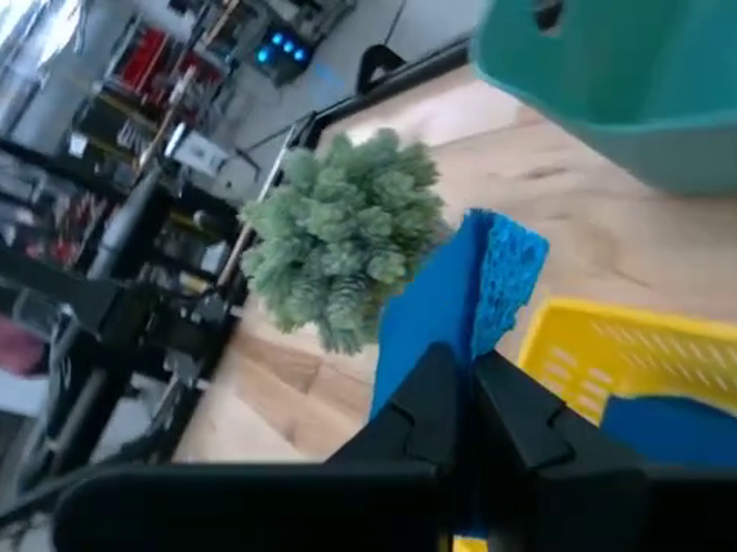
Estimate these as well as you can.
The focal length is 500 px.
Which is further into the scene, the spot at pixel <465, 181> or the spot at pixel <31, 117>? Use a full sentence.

In this photo, of the spot at pixel <465, 181> and the spot at pixel <31, 117>, the more distant one is the spot at pixel <31, 117>.

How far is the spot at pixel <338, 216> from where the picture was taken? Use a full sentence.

The distance between the lens and the spot at pixel <338, 216> is 274 mm.

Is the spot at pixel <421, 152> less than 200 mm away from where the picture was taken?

no

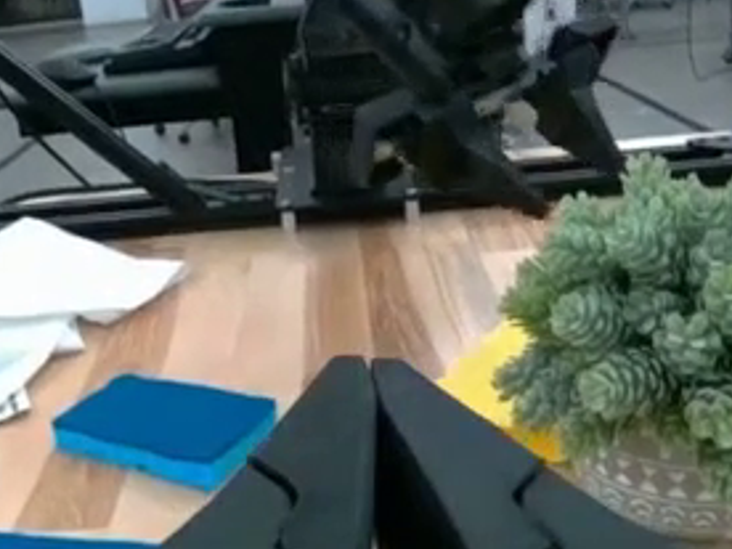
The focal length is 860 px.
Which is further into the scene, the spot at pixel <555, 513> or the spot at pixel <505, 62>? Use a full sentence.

In this photo, of the spot at pixel <555, 513> and the spot at pixel <505, 62>, the more distant one is the spot at pixel <505, 62>.

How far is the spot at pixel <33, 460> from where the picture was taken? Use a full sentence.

The distance between the lens and the spot at pixel <33, 460> is 446 mm.

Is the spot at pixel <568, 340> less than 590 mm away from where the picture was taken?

yes

